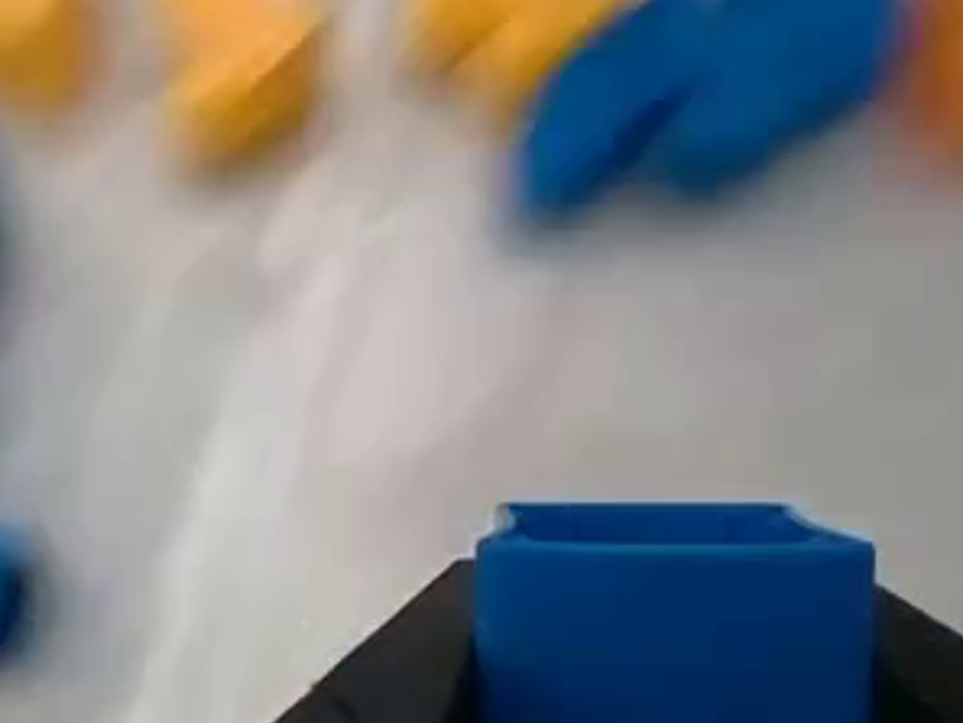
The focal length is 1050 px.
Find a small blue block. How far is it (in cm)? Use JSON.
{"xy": [607, 102], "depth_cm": 33.2}
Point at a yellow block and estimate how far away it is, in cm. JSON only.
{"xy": [24, 4], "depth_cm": 31.7}
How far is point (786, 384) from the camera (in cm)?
33.8
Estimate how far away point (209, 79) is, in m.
0.317
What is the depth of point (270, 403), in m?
0.312
